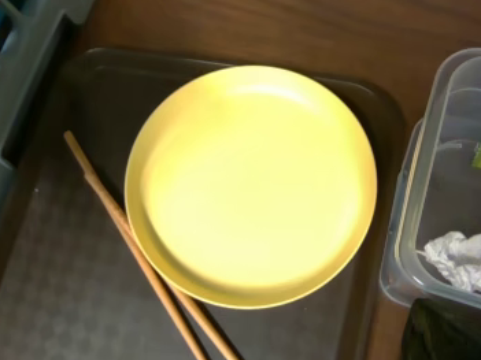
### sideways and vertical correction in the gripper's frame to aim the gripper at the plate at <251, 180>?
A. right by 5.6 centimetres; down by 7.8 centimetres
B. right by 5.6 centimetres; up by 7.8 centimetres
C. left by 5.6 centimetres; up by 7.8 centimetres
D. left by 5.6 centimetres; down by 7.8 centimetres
A

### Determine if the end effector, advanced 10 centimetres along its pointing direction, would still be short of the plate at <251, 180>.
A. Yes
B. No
A

